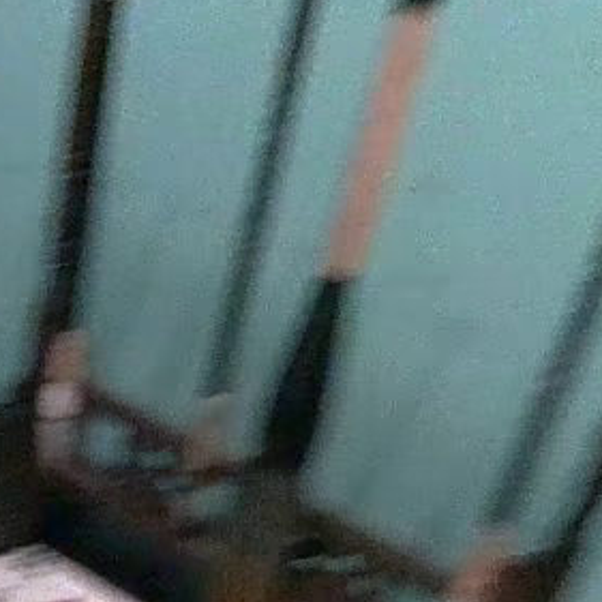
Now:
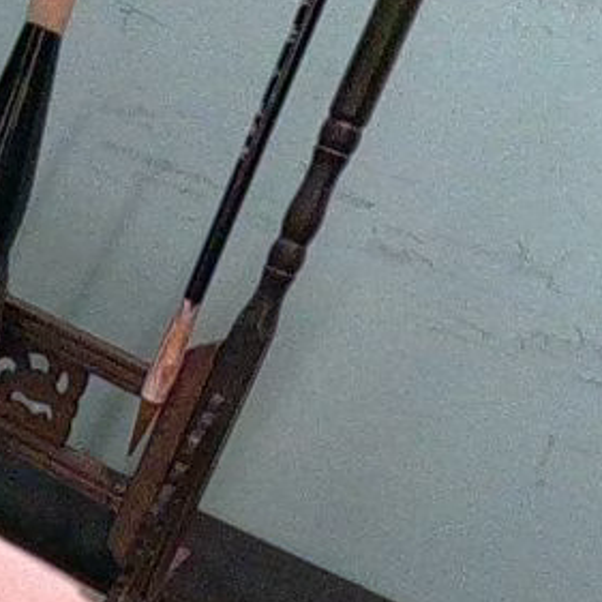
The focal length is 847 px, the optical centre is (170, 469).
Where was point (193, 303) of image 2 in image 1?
[493, 525]
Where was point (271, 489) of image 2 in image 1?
out of view
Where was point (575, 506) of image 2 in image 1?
out of view
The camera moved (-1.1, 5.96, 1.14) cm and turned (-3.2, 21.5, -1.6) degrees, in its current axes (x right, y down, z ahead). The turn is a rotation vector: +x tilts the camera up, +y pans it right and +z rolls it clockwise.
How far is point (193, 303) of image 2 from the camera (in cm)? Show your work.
Match in image 1: (493, 525)
Lens distortion: small
Without the rotation = (493, 525) rotated by (3.2, -21.5, 1.6) degrees = (159, 479)
Shift in y = 479 − 303 = 176 px
Pixels from centre = 479 − 469 = 10 px
Depth = (focal length × move down − pixels from centre × move ahead) / shift = (847 × 5.96 − 10 × 1.14) / 176 = (5048.12 − 11.4) / 176 = 5036.72 / 176 = 28.6 cm
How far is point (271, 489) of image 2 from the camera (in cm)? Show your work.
Match in image 1: out of view, so can't triangulate
Estimated depth ≈ 45.0 cm
